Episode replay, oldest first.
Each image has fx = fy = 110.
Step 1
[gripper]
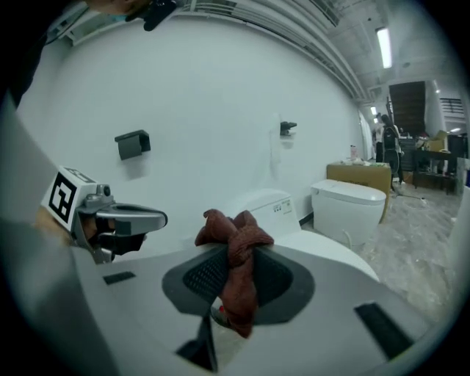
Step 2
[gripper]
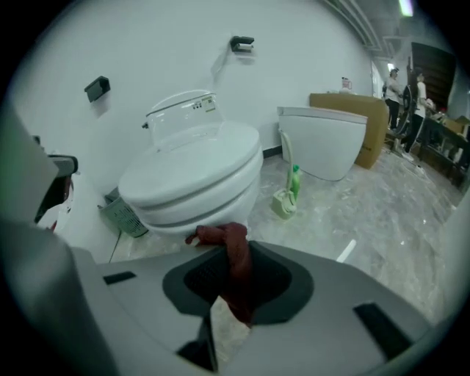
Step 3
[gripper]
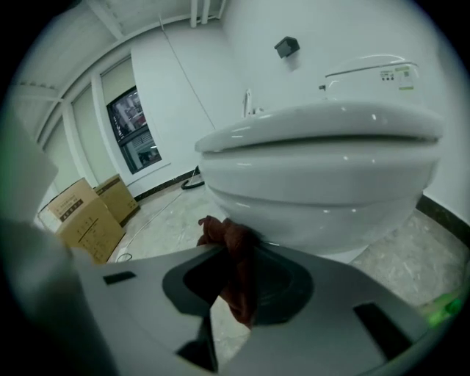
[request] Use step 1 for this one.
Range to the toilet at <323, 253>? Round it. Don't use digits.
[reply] thirty-two centimetres
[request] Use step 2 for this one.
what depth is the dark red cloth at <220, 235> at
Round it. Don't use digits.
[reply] ten centimetres
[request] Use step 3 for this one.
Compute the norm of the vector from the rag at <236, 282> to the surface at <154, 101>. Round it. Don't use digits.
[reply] two hundred six centimetres
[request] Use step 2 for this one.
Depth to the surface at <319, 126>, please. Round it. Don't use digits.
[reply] fifty-seven centimetres
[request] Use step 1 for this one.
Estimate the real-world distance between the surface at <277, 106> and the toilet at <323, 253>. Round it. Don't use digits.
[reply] one hundred eleven centimetres
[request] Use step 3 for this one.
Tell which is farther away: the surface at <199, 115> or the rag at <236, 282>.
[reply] the surface at <199, 115>
